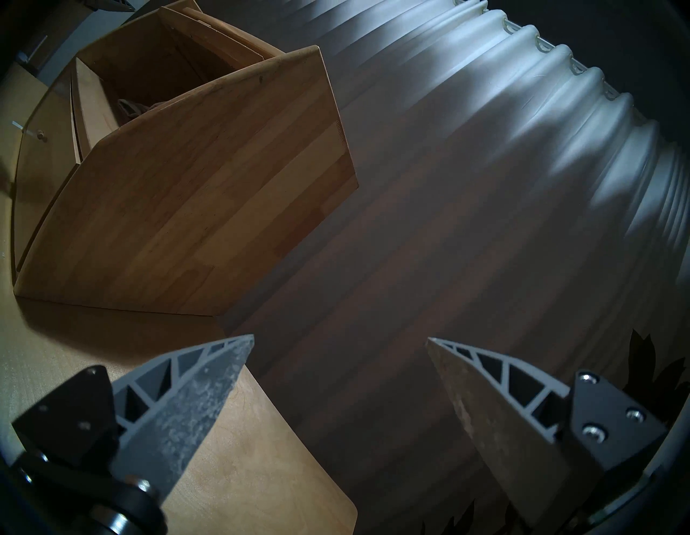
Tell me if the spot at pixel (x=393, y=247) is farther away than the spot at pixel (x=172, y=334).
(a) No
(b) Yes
b
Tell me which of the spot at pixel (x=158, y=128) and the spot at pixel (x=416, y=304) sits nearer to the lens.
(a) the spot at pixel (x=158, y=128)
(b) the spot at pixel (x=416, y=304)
a
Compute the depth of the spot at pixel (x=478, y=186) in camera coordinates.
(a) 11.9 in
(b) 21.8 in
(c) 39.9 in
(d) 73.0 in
c
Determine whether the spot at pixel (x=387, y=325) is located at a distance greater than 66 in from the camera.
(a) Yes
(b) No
b
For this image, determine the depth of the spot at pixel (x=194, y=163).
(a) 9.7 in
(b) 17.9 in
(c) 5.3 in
a
